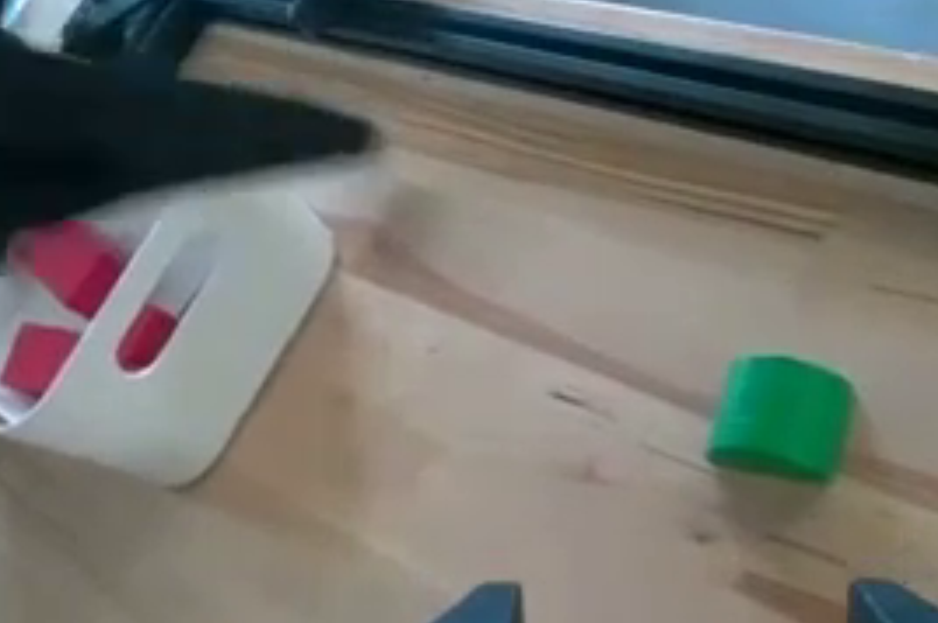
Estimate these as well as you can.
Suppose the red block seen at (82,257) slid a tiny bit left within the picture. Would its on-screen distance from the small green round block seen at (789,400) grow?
Yes.
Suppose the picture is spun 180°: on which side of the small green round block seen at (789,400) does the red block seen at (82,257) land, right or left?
Right.
